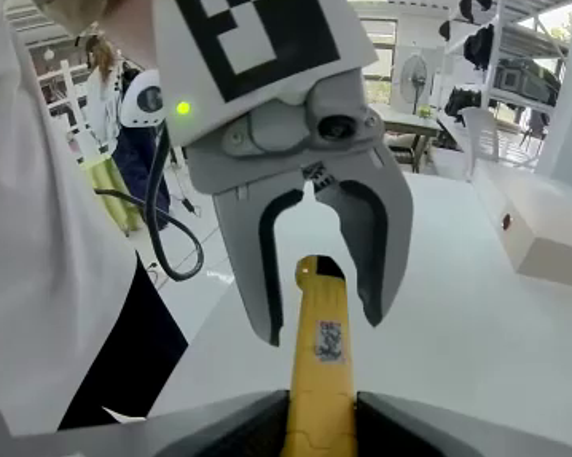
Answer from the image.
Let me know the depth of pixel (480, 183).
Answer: 38.3 cm.
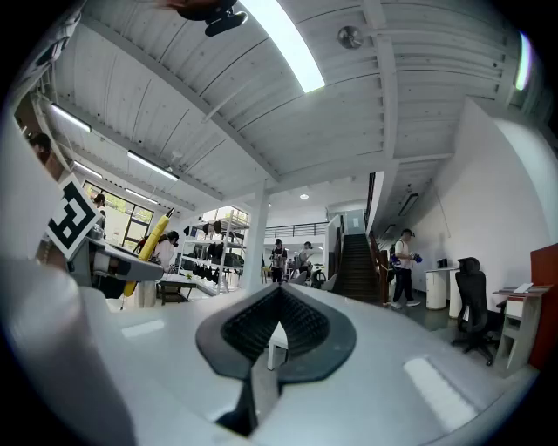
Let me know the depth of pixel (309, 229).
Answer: 700.3 cm.
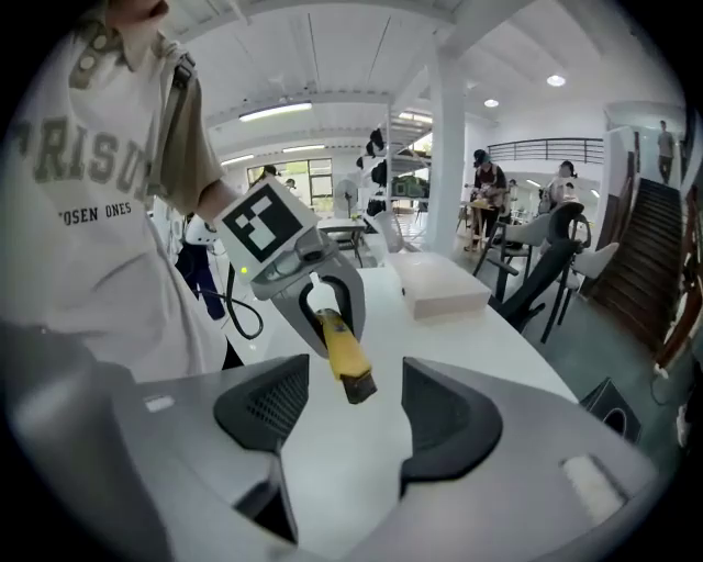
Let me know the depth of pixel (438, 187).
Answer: 134.3 cm.
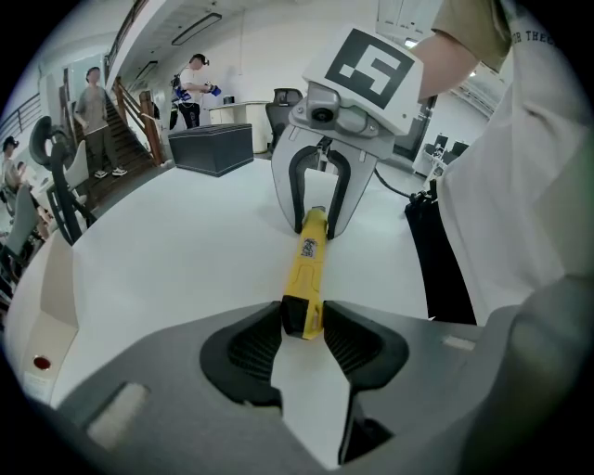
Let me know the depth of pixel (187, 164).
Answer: 27.4 cm.
